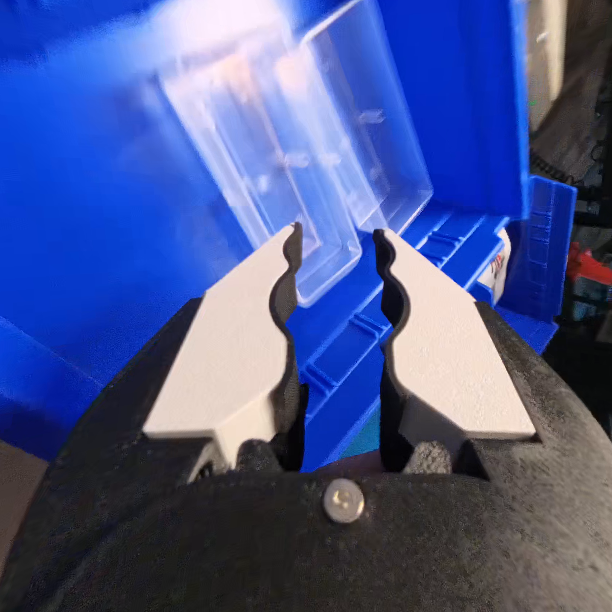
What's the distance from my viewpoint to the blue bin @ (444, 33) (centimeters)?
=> Roughly 17.8 cm.
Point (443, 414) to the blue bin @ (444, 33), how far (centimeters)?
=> Somewhere around 22.3 cm.
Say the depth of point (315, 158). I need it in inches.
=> I'd estimate 8.8 in.
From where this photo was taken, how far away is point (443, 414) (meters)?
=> It's about 0.067 m away.
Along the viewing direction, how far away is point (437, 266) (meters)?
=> That's 0.233 m.
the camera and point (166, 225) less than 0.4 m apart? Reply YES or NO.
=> YES
